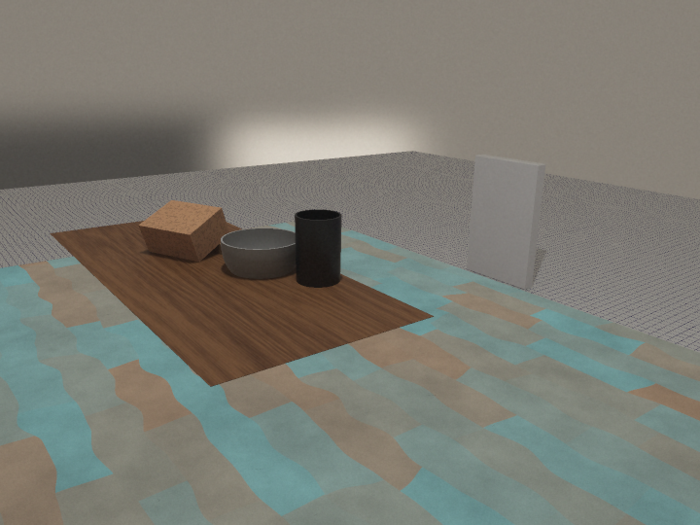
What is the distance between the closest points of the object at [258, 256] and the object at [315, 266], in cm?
Around 0.7 cm.

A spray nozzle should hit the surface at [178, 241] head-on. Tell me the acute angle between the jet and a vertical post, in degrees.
Around 70 deg.

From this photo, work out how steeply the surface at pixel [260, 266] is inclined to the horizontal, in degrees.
Around 76 deg.

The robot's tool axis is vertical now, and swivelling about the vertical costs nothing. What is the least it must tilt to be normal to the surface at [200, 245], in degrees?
Around 90 deg.

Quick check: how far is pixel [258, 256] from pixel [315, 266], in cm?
Around 7.4 cm.

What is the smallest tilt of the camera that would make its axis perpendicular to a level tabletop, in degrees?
Around 72 deg.

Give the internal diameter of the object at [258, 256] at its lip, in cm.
Around 10.0 cm.

